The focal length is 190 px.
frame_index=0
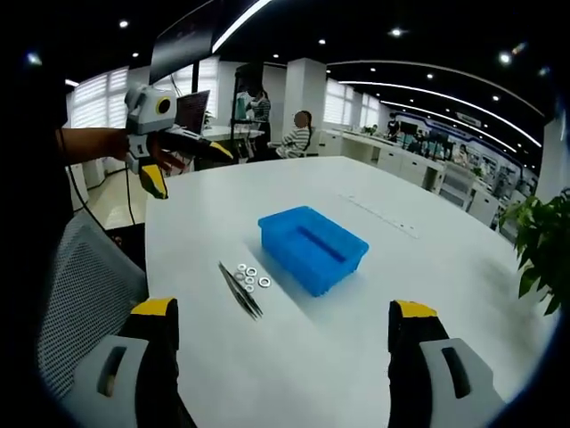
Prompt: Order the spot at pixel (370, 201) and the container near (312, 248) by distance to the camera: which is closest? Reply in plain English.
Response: the container near (312, 248)

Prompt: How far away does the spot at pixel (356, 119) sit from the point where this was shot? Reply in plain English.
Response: Looks like 203 in.

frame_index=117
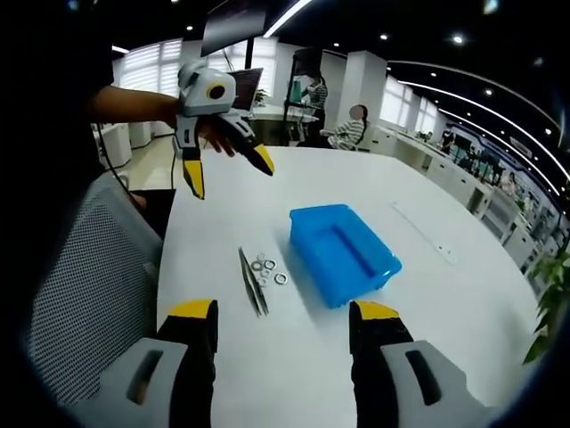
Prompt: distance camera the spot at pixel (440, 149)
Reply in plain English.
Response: 128 in or so.

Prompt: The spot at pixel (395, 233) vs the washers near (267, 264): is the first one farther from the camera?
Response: yes

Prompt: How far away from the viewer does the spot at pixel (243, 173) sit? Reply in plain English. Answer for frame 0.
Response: Approximately 28 in.

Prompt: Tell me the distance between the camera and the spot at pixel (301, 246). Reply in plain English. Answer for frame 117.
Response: I'd estimate 11 in.

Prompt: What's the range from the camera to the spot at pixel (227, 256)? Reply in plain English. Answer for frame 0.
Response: The camera is 13 in from the spot at pixel (227, 256).

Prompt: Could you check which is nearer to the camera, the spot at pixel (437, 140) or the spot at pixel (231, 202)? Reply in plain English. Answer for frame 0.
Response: Going with the spot at pixel (231, 202).

